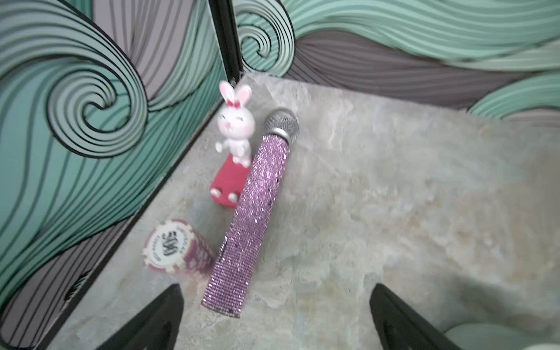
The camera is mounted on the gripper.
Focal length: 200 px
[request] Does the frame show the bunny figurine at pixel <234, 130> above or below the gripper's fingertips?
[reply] Above.
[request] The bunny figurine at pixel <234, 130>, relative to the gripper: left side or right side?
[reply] Left.
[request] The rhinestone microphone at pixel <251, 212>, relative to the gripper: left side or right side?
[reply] Left.
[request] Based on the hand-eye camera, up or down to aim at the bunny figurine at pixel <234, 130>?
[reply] Up.
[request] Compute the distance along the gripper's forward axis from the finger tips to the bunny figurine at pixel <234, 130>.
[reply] About 6.3 inches.
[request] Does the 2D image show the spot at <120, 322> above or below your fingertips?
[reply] Below.
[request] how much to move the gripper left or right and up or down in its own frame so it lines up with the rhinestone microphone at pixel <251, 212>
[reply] Left 1.0 inches; down 1.5 inches.
